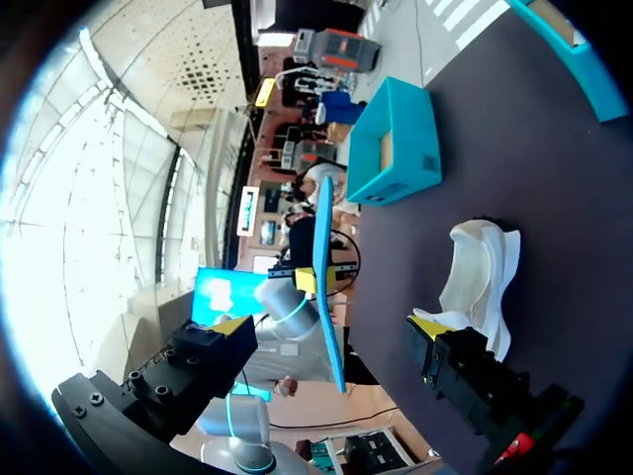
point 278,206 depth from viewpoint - 6.71 meters
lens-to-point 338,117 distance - 3.11 meters
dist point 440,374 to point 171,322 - 6.44 meters
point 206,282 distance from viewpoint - 1.41 meters
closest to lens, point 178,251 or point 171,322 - Point 171,322
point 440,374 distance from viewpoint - 0.07 meters
